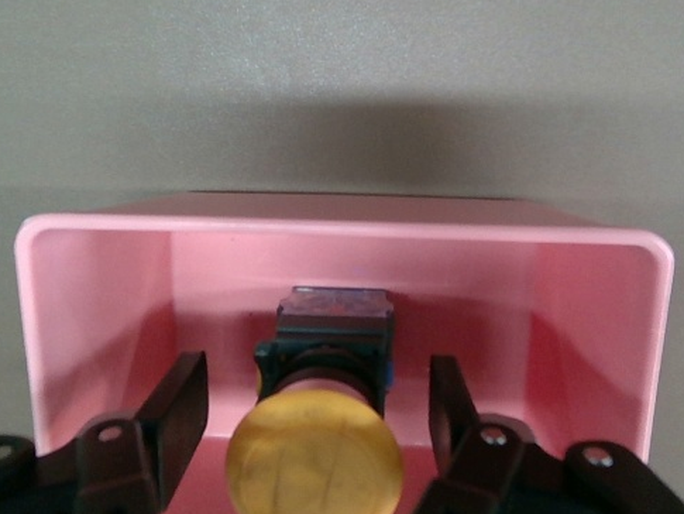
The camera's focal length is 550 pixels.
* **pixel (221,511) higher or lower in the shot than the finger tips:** lower
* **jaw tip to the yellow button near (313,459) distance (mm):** 50
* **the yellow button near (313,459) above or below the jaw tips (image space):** below
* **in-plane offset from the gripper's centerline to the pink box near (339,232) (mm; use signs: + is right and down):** +6, -54
